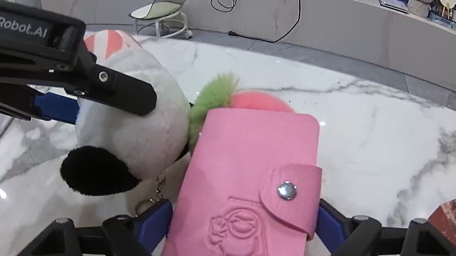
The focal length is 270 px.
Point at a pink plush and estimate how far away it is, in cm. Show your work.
Position in the image: (246, 100)
Endpoints: (231, 98), (285, 102)
Span in pixels = √((285 - 231)² + (102 - 98)²) = 54 px
Actual span ≈ 4.0 cm
Depth = focal length · actual span / span in pixels = 270 · 4.0 / 54 = 20.0 cm
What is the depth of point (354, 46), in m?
1.207
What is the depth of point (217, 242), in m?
0.111
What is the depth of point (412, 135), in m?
0.258
